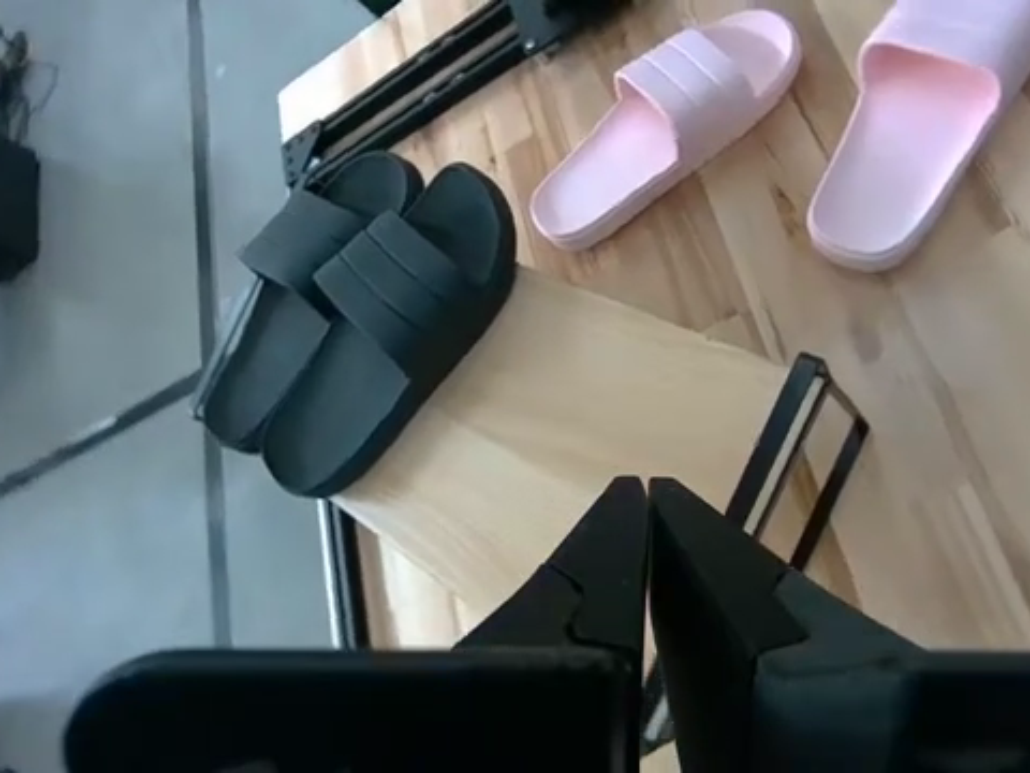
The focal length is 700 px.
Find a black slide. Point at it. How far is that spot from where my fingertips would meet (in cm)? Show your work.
Where the fingertips would meet: at (657, 514), depth ≈ 11.0 cm
Black slide: at (413, 282), depth ≈ 41.3 cm
Forward = object depth − fingertip depth = 41.3 − 11.0 = 30.3 cm
Right of the fingertips ≈ -11.7 cm
Down from the fingertips ≈ -8.4 cm
Total distance = √(forward² + right² + down²) = √(30.3² + (-11.7)² + (-8.4)²) = 33.5 cm
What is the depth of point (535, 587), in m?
0.068
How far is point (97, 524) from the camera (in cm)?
237.2
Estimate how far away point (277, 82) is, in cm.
248.8
